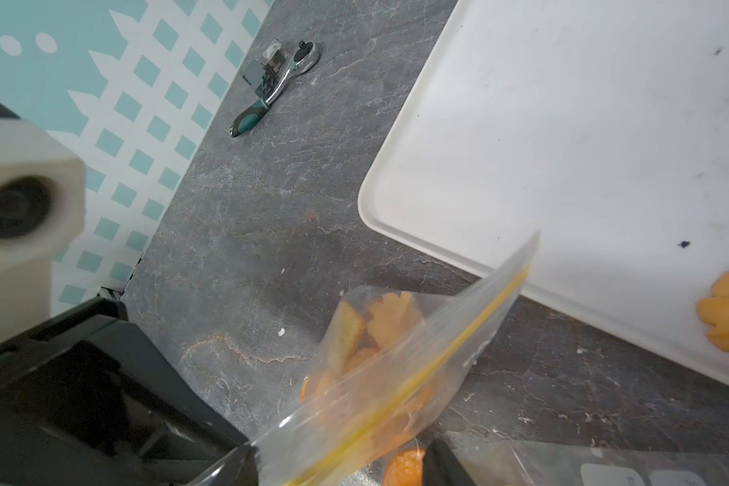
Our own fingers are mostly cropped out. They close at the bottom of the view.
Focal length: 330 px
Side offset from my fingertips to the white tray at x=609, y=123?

right by 17.2cm

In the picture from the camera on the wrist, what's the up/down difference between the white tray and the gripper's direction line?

up by 8.0cm

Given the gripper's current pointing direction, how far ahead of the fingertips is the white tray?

16.7cm

